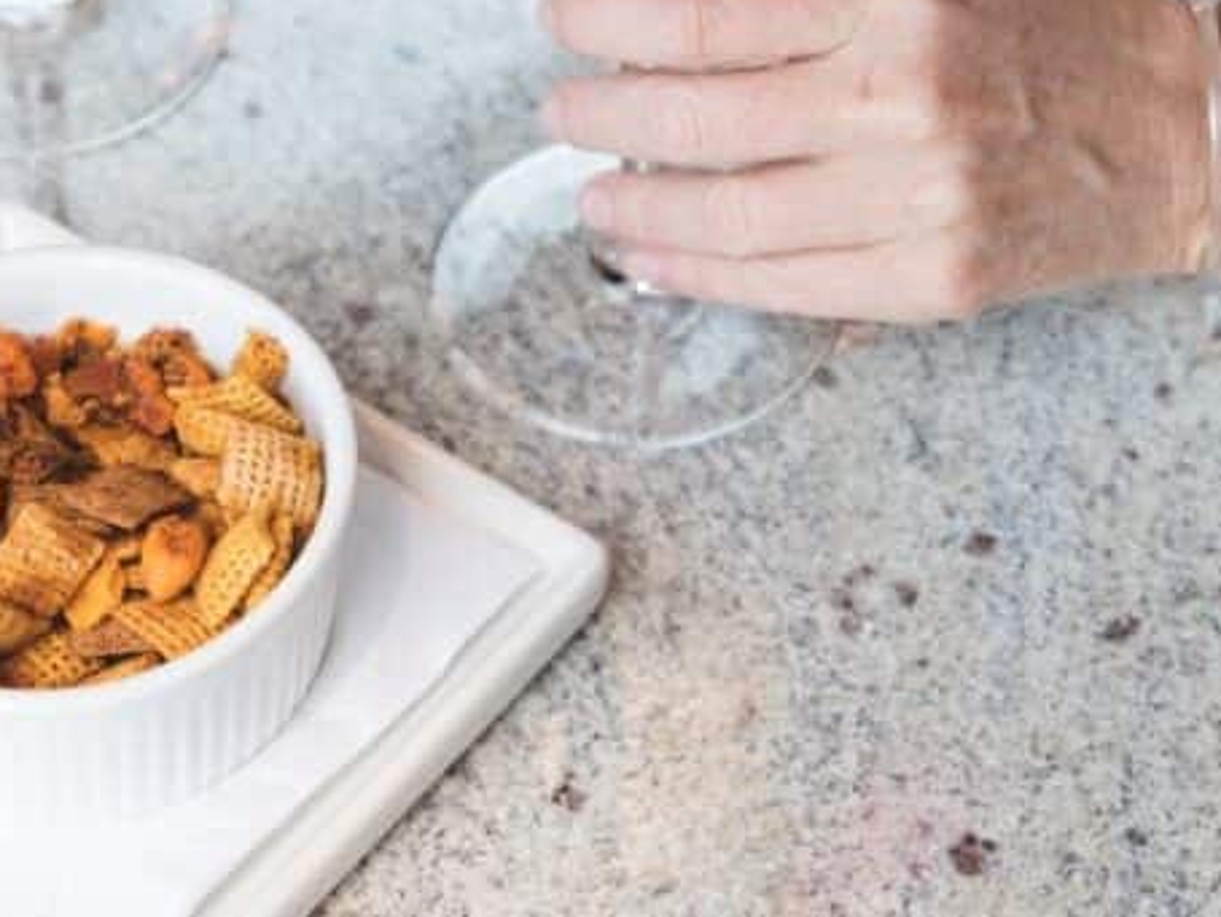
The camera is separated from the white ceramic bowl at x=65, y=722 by 78.8 centimetres.
